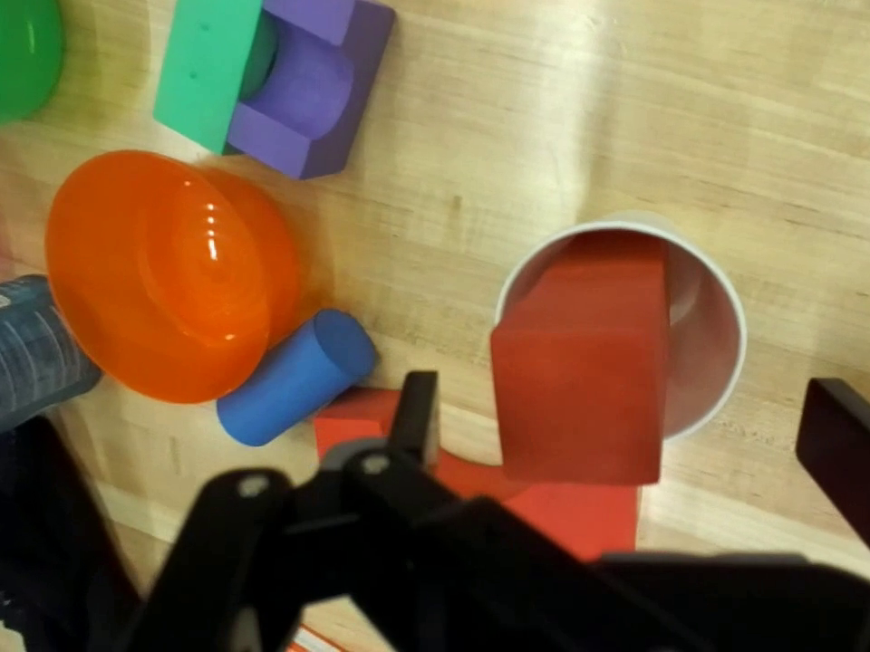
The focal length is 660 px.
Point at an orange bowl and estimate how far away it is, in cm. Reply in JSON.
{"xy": [164, 281], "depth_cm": 35.2}
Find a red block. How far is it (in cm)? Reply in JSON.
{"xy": [576, 398], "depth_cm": 14.8}
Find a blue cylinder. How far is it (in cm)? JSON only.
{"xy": [296, 375], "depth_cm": 30.9}
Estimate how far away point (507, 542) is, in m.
0.09
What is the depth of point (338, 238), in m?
0.33
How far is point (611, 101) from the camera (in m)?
0.28
